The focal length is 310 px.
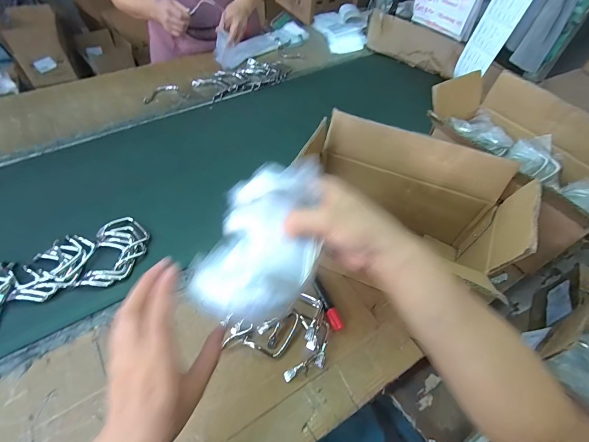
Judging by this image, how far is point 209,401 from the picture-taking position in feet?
1.484

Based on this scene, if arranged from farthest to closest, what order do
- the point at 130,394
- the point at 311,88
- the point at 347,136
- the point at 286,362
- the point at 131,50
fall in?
the point at 131,50, the point at 311,88, the point at 347,136, the point at 286,362, the point at 130,394

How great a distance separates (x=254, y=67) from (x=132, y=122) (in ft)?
1.405

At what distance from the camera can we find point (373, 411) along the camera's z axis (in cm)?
107.9

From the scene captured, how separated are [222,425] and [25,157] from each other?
784 millimetres

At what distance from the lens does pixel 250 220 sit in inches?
11.67

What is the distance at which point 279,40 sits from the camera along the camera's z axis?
1174 mm

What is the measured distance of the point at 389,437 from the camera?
3.414 feet

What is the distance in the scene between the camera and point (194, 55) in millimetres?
1117

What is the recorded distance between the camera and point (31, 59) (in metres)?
1.855

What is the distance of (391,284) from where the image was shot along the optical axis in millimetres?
275

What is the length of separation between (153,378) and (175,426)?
0.050 metres

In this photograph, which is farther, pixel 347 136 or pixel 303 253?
pixel 347 136

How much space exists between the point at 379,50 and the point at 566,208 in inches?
35.97

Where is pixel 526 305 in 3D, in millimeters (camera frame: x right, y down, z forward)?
(583, 213, 769)

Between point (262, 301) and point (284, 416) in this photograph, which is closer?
point (262, 301)

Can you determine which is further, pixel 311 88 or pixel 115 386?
pixel 311 88

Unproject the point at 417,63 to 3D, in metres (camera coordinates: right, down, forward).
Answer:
(0.429, -0.550, 1.075)

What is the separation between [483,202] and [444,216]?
0.075 metres

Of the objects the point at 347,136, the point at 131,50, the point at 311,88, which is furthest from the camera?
the point at 131,50

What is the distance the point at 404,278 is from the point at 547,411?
0.143 metres

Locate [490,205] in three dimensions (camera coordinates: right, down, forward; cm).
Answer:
(32.8, -2.5, 51.3)

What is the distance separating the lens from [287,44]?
1.166 metres
